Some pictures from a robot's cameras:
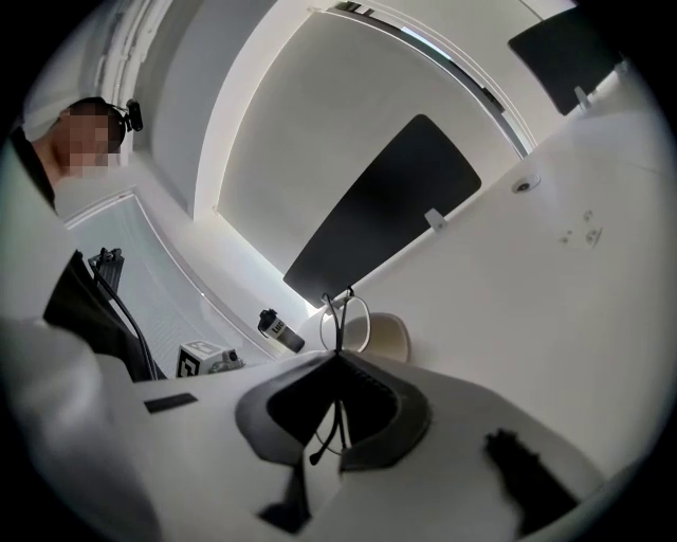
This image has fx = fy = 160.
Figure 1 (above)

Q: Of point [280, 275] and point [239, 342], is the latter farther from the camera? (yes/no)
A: no
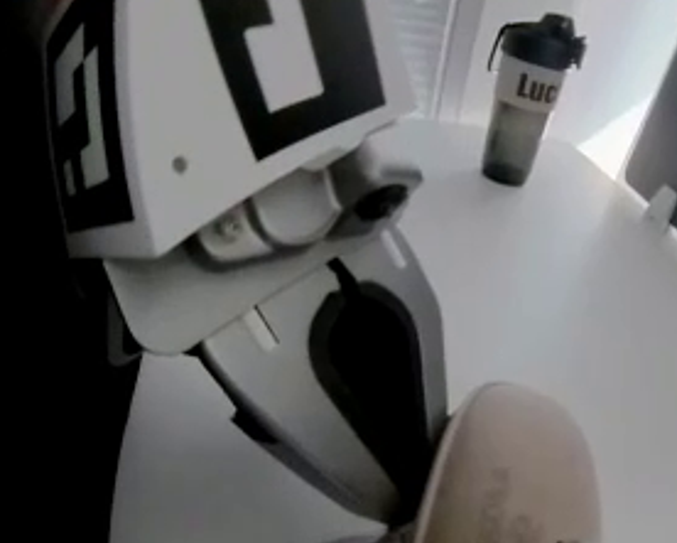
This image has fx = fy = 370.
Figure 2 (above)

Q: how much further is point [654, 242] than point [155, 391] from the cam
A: around 0.114 metres
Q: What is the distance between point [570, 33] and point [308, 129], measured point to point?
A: around 0.423 metres
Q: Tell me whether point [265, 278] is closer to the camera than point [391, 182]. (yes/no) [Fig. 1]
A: no
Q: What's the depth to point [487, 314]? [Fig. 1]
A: around 0.150 metres
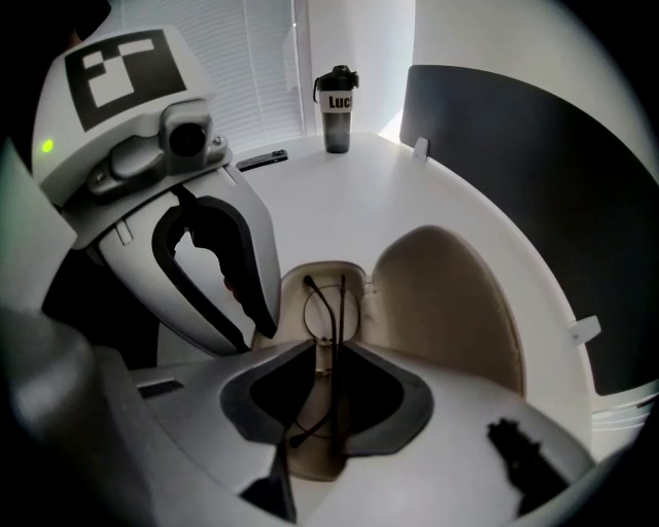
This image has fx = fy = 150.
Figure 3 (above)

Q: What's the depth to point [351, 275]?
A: around 0.138 metres
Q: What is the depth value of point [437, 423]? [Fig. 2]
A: around 0.144 metres
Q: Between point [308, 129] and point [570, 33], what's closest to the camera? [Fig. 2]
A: point [308, 129]
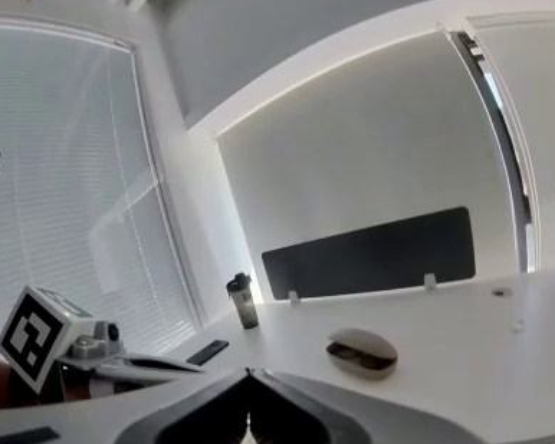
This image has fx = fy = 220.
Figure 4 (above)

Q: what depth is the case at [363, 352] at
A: around 0.392 metres
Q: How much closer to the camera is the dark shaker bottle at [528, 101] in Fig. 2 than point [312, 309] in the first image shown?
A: 0.634 metres
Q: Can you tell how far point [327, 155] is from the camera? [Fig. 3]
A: around 0.357 metres
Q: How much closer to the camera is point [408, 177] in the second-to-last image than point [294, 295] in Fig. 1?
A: 0.751 metres
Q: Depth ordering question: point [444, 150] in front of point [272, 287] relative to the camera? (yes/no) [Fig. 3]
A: no
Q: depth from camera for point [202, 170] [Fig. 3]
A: around 0.068 metres
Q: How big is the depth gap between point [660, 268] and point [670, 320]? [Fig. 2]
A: around 0.064 metres
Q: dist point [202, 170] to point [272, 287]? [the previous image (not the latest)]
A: around 0.086 metres
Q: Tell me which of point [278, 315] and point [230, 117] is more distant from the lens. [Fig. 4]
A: point [230, 117]
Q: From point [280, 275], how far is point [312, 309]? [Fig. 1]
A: around 0.310 metres
